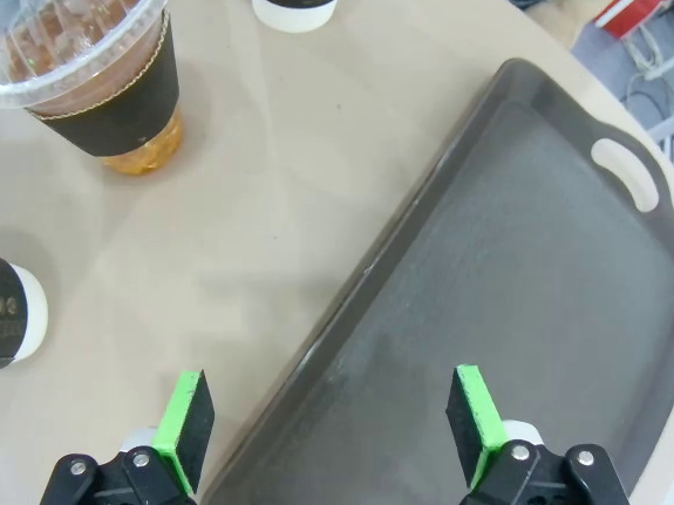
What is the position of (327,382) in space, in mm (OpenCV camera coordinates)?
(-5, 76, 241)

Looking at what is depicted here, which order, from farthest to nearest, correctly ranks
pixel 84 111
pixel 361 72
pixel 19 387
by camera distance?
pixel 361 72 → pixel 19 387 → pixel 84 111

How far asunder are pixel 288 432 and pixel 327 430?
2.3 cm

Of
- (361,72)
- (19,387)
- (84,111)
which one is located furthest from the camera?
(361,72)

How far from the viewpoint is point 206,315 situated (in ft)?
0.780

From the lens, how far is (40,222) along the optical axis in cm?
22.6

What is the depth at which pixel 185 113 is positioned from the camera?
0.252 meters

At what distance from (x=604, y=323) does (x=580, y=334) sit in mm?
28

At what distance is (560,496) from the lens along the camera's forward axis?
79mm

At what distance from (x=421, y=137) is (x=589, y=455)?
0.234m

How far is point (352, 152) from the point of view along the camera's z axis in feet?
0.876

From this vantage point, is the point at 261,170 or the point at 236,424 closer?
the point at 236,424

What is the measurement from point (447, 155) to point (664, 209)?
0.719ft

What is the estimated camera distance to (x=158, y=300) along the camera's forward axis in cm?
23.4

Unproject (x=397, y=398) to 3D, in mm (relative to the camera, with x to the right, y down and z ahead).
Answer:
(37, 89, 247)

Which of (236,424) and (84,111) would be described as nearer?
(84,111)

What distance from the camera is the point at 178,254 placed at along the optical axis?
240 millimetres

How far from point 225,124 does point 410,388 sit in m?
0.202

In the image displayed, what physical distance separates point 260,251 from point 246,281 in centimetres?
2.0

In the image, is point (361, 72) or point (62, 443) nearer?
point (62, 443)

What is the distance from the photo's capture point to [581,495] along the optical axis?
0.234 feet

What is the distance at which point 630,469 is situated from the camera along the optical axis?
259 mm

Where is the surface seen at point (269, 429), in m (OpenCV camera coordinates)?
(-0.039, 0.102, 0.229)
